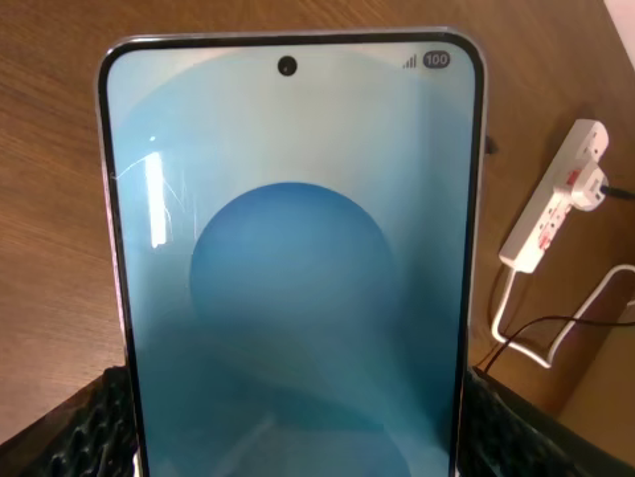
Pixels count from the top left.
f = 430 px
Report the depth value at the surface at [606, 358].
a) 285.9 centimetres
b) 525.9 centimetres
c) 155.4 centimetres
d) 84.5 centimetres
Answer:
d)
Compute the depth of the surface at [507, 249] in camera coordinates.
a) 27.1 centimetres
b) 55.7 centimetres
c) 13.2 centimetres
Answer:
b)
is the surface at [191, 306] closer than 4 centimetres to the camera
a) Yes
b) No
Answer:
b)
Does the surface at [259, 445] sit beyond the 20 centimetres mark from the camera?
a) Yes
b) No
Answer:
b)
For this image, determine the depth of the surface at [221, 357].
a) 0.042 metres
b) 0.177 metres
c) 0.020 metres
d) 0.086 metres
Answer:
d)
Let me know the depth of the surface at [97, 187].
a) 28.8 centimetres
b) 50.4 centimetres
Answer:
a)
